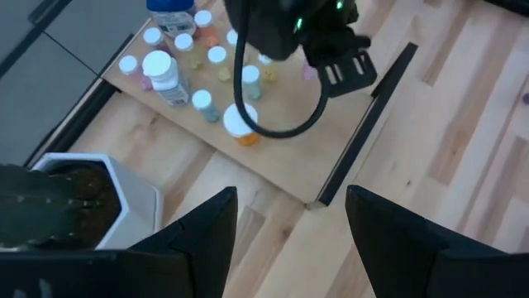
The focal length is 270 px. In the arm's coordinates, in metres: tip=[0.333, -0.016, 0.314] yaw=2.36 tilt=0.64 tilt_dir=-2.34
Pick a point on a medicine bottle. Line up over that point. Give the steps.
Medicine bottle: pixel (160, 66)
Spot straight below the gripper: (277, 224)
Error right in the picture ≈ -0.155 m
Error up in the picture ≈ 0.199 m
Picture right, in the arm's axes = (cos(yaw), sin(yaw)) = (cos(2.36), sin(2.36)) = (-0.710, 0.704)
Picture up, in the arm's axes = (-sin(yaw), cos(yaw)) = (-0.704, -0.710)
Move = error right × picture right + error up × picture up = -0.155 × (-0.710, 0.704) + 0.199 × (-0.704, -0.710) = (-0.030, -0.250) m
Goal = tip + move = (0.333, -0.016) + (-0.030, -0.250) = (0.303, -0.266) m
Length of the move = √((-0.030)² + (-0.250)²) = 0.252 m
Lined up already (within 0.02 m)? 0.252 ≥ 0.02, so no
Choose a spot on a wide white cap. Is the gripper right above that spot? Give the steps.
Wide white cap: pixel (237, 128)
Spot straight below the gripper: (277, 224)
Error right in the picture ≈ -0.052 m
Error up in the picture ≈ 0.115 m
Picture right, in the arm's axes = (cos(yaw), sin(yaw)) = (cos(2.36), sin(2.36)) = (-0.710, 0.704)
Picture up, in the arm's axes = (-sin(yaw), cos(yaw)) = (-0.704, -0.710)
Move = error right × picture right + error up × picture up = -0.052 × (-0.710, 0.704) + 0.115 × (-0.704, -0.710) = (-0.044, -0.118) m
Goal = tip + move = (0.333, -0.016) + (-0.044, -0.118) = (0.289, -0.134) m
Length of the move = √((-0.044)² + (-0.118)²) = 0.126 m
Lined up (within 0.02 m)? 0.126 ≥ 0.02, so no
